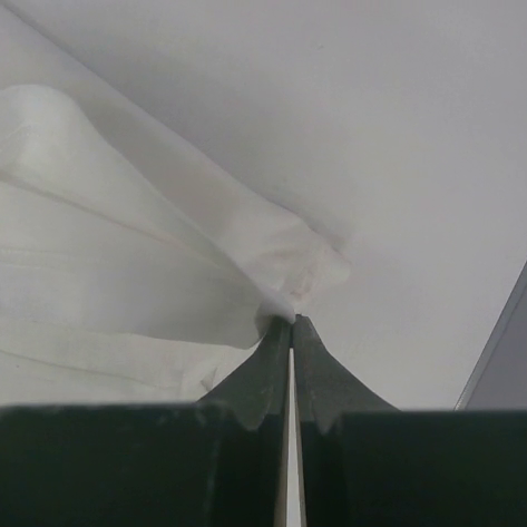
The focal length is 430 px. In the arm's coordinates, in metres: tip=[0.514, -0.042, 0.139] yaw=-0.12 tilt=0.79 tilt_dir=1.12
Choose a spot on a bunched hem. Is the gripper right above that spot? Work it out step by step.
Bunched hem: pixel (83, 223)
Going straight down, the gripper lands at: (234, 270)
Error right in the image ≈ -0.081 m
Error up in the image ≈ 0.030 m
Image right, in the arm's axes = (cos(yaw), sin(yaw)) = (cos(-0.12), sin(-0.12)) = (0.993, -0.120)
Image up, in the arm's axes = (-sin(yaw), cos(yaw)) = (0.120, 0.993)
Move = error right × image right + error up × image up = -0.081 × (0.993, -0.120) + 0.030 × (0.120, 0.993) = (-0.077, 0.040) m
Target = tip + move = (0.514, -0.042) + (-0.077, 0.040) = (0.437, -0.002) m
Length of the move = √((-0.077)² + 0.040²) = 0.087 m
Lined up (within 0.02 m)? 0.087 ≥ 0.02, so no
